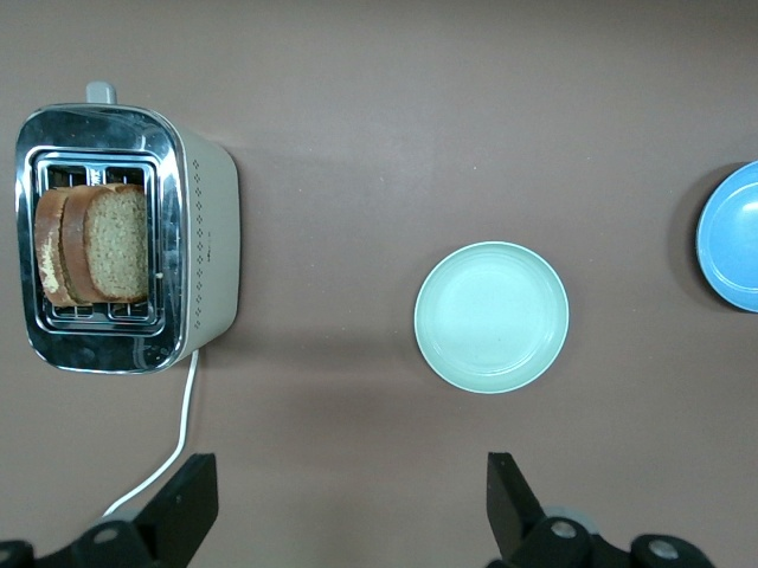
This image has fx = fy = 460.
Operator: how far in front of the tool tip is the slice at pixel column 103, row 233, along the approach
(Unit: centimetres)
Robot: 23.2
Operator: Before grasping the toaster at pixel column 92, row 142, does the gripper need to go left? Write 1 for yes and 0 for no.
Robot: 1
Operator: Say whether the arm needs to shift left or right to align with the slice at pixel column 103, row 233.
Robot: left
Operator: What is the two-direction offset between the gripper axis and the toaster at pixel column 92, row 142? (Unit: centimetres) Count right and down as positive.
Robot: -24.7, -17.0
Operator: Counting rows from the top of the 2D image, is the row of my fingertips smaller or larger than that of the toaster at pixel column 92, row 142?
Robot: larger
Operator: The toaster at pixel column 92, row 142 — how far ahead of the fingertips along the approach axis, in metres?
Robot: 0.254
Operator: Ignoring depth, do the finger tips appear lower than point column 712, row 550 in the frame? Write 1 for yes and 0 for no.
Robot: 0
